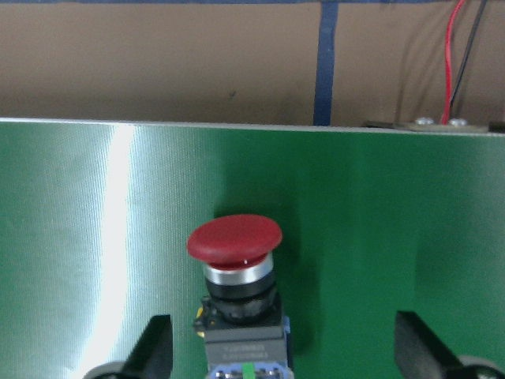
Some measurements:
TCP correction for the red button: left 1.8 cm and up 3.9 cm
